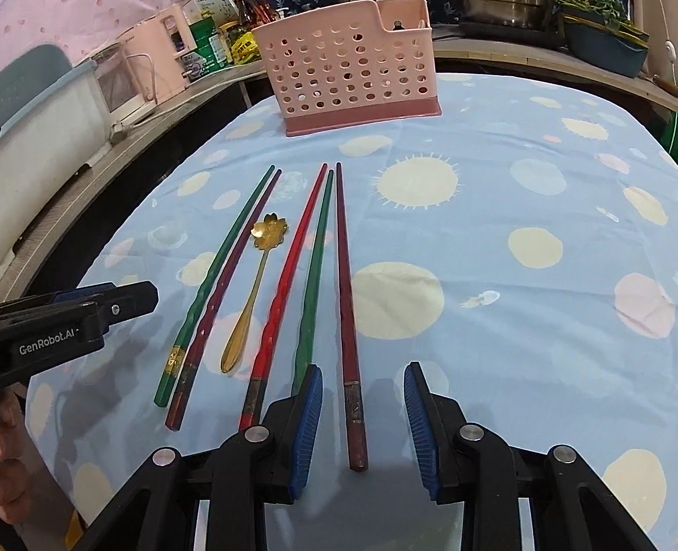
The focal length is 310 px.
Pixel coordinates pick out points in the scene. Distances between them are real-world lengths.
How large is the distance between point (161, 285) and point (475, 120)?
1.107ft

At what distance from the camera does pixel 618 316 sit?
4.62 inches

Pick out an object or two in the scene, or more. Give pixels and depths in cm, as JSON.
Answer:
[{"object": "gold spoon", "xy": [255, 290], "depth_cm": 19.5}, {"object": "tablecloth", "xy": [539, 199], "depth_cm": 18.6}, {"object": "dark maroon chopstick", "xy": [347, 311], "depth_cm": 16.5}, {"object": "pink perforated holder", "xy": [351, 72], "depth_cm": 28.2}]

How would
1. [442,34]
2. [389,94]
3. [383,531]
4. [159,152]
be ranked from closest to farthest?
[383,531]
[389,94]
[159,152]
[442,34]

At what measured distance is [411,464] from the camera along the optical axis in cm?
10.9

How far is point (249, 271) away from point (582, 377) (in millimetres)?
206

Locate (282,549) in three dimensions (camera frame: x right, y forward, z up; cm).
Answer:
(-2.7, 9.3, -11.4)

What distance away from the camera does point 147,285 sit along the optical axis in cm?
16.1

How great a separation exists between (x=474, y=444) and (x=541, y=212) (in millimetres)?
174

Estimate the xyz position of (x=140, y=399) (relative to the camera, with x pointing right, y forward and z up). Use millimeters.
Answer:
(-128, 160, -76)

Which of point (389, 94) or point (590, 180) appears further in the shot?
point (389, 94)

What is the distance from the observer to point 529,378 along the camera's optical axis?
0.117 m

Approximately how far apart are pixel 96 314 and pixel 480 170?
0.268 meters

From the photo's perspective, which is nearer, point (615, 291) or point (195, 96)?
point (615, 291)

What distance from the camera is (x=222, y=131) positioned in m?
0.461

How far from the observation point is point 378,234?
20.0cm

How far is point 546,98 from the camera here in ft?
1.046

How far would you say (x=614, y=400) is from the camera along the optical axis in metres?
0.094
